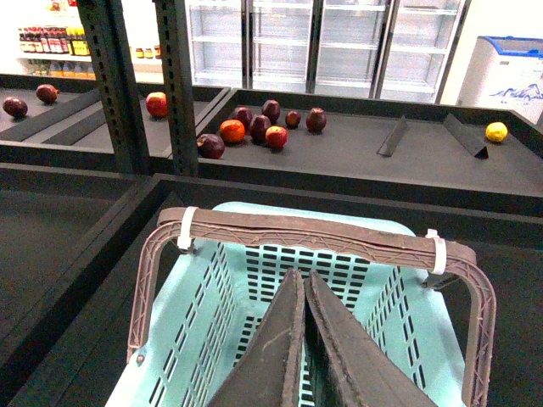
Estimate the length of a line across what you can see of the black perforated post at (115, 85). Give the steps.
Real size ≈ 7.8 cm
Edges: (99, 89), (135, 82)
Apparent size = sqrt((135 - 99)^2 + (89 - 82)^2) = 37 px
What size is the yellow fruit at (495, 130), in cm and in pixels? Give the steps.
Real size ≈ 7.2 cm
Edges: (489, 124), (503, 139)
Apparent size = sqrt((503 - 489)^2 + (139 - 124)^2) = 21 px
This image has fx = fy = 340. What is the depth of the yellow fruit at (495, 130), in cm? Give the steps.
Depth = focal length * real size / apparent size = 340 * 7.2 / 21 = 116.6 cm
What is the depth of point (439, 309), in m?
0.34
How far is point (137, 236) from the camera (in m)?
0.70
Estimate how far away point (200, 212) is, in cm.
28.7
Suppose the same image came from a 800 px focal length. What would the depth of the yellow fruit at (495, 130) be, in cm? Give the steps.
Depth = focal length * real size / apparent size = 800 * 7.2 / 21 = 274.3 cm
